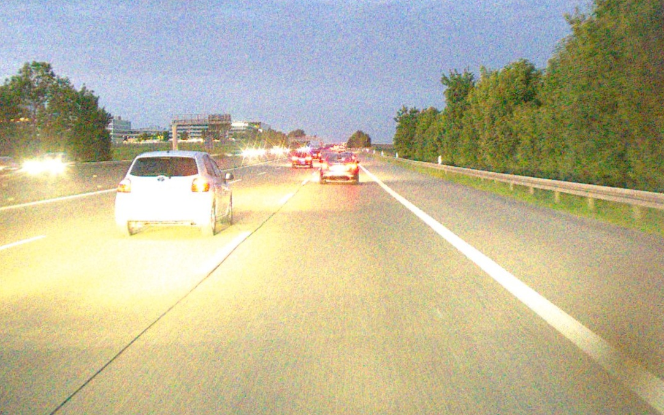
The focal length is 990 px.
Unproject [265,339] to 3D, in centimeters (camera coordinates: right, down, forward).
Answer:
(-55, 104, 832)

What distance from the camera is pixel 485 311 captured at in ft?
32.2

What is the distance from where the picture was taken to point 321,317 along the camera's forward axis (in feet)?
30.8

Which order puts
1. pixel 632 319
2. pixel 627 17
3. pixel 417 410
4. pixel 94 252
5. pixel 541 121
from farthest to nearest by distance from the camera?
1. pixel 541 121
2. pixel 627 17
3. pixel 94 252
4. pixel 632 319
5. pixel 417 410

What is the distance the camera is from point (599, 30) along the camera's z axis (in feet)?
117

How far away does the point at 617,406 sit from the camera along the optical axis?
6.04 meters

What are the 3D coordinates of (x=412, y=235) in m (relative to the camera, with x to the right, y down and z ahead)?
(1.56, 0.50, 18.97)

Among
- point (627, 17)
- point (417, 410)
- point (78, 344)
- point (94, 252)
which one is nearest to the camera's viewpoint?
point (417, 410)

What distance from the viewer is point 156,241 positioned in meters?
17.4

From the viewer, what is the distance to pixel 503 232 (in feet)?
63.1

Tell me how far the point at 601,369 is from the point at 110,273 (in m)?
7.43

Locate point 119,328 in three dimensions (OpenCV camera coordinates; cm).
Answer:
(-186, 101, 883)

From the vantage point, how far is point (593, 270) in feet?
43.3

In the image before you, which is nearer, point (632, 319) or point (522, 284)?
point (632, 319)

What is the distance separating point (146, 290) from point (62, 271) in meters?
2.47

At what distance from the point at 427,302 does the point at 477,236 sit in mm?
8184

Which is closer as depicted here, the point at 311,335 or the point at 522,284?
the point at 311,335

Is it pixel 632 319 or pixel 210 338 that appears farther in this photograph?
pixel 632 319

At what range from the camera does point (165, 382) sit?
6731mm

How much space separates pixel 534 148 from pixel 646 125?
17.4 m

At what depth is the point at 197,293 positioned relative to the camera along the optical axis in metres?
11.0

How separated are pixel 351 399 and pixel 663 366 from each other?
2432 millimetres

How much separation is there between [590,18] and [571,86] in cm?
382
